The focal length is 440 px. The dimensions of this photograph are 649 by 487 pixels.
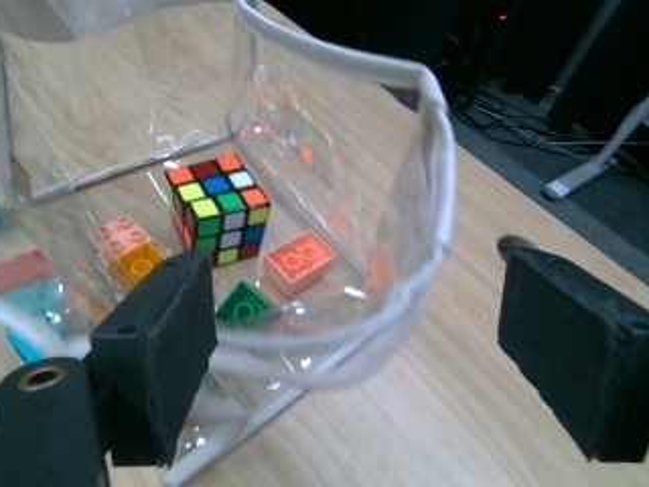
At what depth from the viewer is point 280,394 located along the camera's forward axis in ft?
0.910

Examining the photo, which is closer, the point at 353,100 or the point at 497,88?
the point at 353,100

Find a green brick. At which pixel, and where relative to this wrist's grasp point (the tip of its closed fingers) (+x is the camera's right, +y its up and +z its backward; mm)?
(246, 303), offset (-60, -33, -182)

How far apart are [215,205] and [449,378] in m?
0.204

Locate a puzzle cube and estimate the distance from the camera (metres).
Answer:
(218, 205), 0.296 metres

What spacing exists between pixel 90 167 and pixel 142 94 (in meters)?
0.121

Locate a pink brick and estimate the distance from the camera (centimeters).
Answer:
(122, 236), 30.8 centimeters

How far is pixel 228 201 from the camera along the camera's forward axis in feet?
0.988

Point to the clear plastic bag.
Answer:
(368, 183)

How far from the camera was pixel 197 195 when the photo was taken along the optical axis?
0.299 m

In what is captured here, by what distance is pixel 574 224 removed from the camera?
153.7 cm

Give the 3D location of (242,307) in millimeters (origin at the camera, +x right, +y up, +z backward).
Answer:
(-54, -42, -291)

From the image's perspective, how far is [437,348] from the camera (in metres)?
0.331

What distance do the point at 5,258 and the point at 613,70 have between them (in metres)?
2.092

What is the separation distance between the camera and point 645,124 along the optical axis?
174.4cm

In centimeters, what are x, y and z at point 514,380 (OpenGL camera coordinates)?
(14.0, -10.1, -32.7)

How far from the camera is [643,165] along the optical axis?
183.1 centimetres

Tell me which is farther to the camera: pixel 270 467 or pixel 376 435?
pixel 376 435

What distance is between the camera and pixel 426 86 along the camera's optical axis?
6.77 inches

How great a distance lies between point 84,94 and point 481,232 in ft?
1.362

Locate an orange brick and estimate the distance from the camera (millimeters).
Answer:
(136, 262), 296 millimeters

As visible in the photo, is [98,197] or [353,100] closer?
[98,197]

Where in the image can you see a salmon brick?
(299,262)
